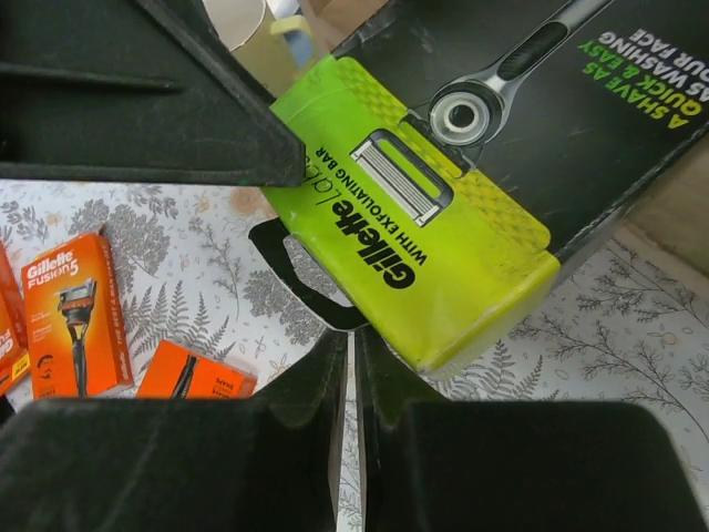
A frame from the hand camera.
Prompt: Which of these is closer to the viewer: pixel (419,285) or pixel (61,353)?
Response: pixel (419,285)

Prompt: Estimate the camera's range to pixel (599,348). Report lengths in centimeters.
Response: 33.5

Prompt: What is the depth value of pixel (318,105) (centimeters)?
Response: 13.5

